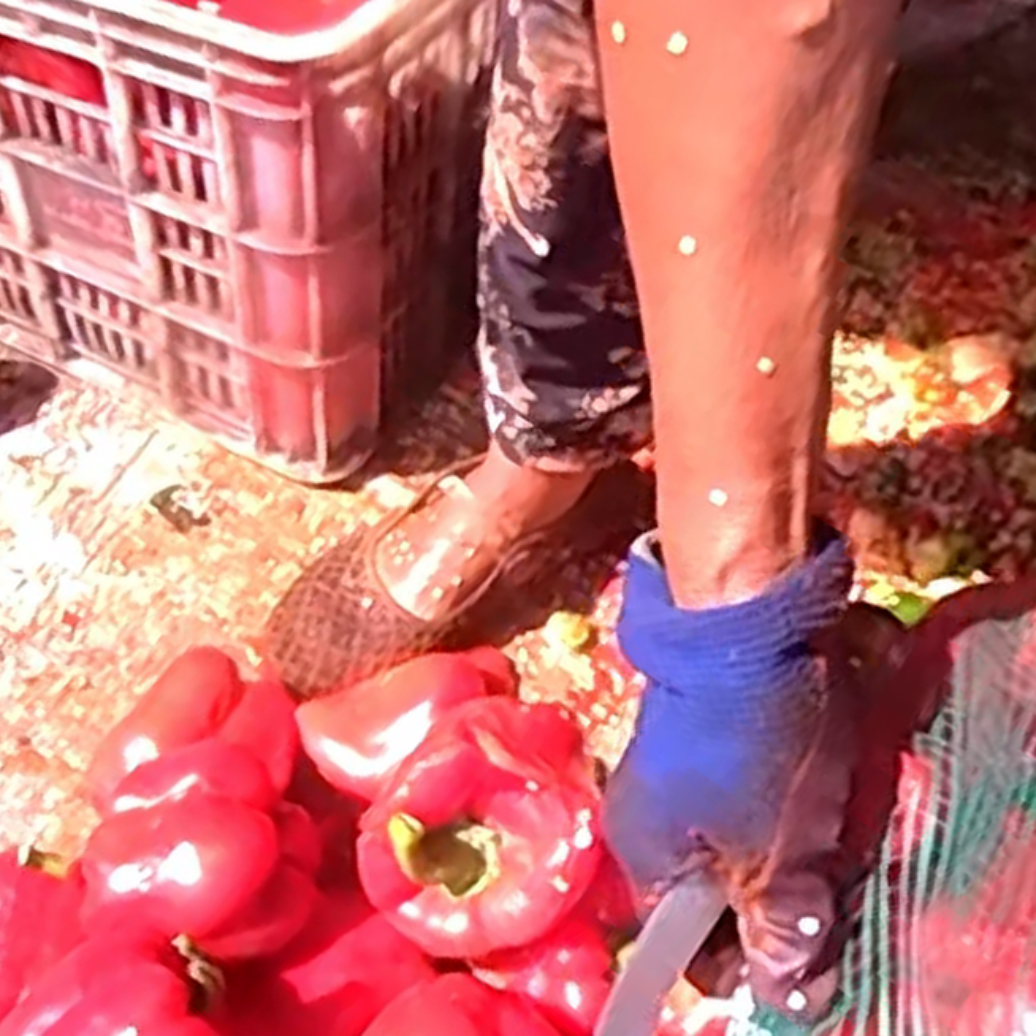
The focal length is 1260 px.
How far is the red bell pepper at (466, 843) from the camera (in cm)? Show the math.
Edges: (482, 698), (480, 959)
Real span ≈ 10.8 cm
Span in pixels = sqrt((482 - 480)^2 + (959 - 698)^2) = 261 px
Distance = focal length * real span / span in pixels = 1260 * 10.8 / 261 = 52.1 cm
